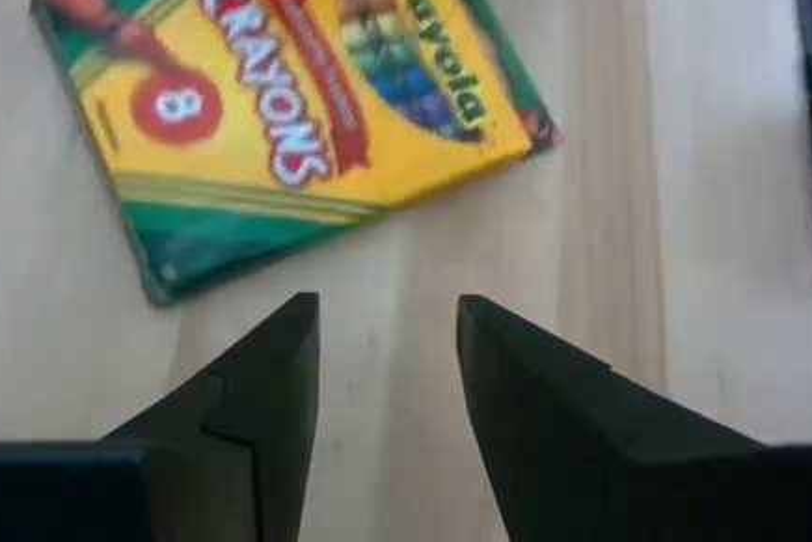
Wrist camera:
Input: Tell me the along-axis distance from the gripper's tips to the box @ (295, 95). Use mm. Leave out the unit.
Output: 37
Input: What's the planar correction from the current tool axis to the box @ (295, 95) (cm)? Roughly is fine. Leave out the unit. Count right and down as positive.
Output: -2, -3
